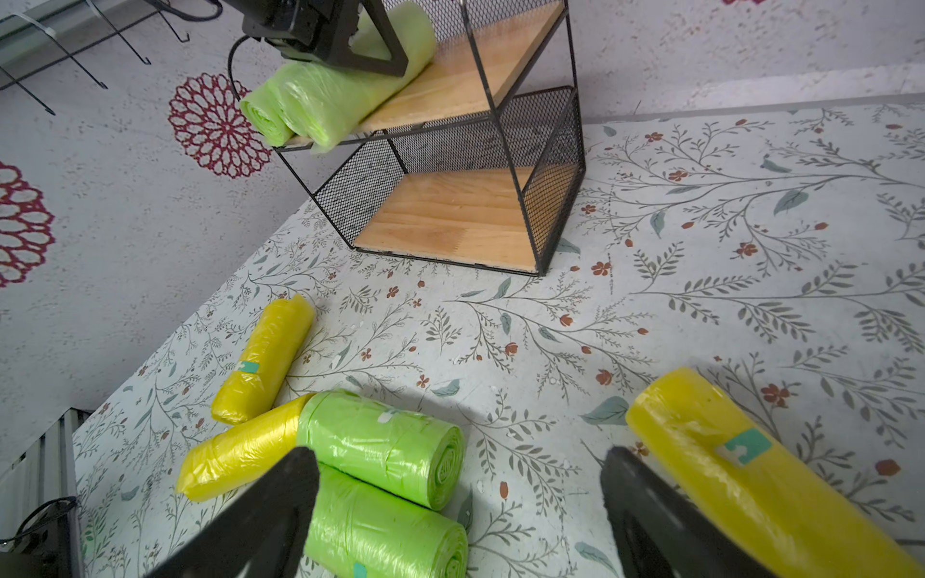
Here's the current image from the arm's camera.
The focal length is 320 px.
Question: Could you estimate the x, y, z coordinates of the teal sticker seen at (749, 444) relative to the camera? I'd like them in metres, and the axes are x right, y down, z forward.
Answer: (0.142, 0.074, 0.157)

